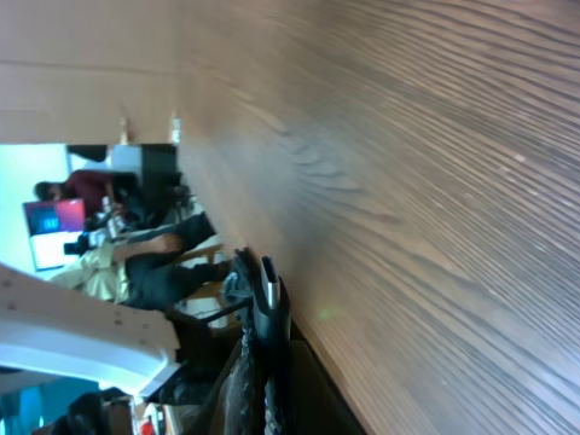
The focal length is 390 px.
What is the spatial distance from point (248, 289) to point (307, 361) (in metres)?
0.447

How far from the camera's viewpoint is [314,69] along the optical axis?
369mm

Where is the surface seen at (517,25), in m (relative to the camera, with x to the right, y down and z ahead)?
(0.119, -0.100, 0.205)

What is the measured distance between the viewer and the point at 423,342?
29.0 cm

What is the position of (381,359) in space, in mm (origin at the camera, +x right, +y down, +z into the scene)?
(77, 120, 333)

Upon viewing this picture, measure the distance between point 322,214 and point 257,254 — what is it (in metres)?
0.173

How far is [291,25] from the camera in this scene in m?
0.393

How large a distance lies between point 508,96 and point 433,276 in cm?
12.4

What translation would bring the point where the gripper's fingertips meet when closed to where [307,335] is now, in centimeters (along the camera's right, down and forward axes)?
(2.1, 9.8, 34.5)

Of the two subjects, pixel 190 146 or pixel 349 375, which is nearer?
pixel 349 375

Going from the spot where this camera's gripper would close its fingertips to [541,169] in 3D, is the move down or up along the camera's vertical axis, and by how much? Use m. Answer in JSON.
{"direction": "up", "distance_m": 0.059}

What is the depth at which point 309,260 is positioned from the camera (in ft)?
1.366

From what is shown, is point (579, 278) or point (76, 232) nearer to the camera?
point (579, 278)

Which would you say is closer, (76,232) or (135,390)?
(135,390)

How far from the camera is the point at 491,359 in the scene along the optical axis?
0.242 m

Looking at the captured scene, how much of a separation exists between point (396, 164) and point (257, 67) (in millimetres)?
256

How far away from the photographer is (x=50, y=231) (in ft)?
8.724

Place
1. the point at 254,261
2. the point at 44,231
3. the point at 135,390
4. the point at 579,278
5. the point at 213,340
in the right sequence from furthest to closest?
the point at 44,231 > the point at 254,261 > the point at 213,340 > the point at 135,390 > the point at 579,278

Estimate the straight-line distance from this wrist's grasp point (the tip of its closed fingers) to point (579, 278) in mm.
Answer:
175

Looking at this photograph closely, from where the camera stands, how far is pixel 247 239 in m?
0.562

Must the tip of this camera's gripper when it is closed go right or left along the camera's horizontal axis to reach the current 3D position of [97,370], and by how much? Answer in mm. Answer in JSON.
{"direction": "left", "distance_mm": 160}

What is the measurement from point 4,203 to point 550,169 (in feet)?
12.562

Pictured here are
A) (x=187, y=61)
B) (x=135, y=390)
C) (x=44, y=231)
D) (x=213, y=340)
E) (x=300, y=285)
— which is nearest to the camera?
(x=135, y=390)

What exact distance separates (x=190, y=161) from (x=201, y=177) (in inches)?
2.55

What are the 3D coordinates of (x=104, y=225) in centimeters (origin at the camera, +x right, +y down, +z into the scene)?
(-133.6, 5.7, 279.6)

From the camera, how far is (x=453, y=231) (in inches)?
10.02

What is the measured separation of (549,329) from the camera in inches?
8.25
